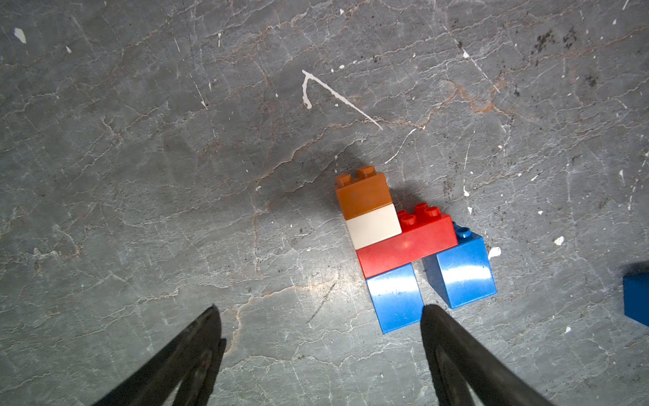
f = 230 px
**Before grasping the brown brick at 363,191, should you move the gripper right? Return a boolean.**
true

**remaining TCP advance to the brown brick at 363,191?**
2.5in

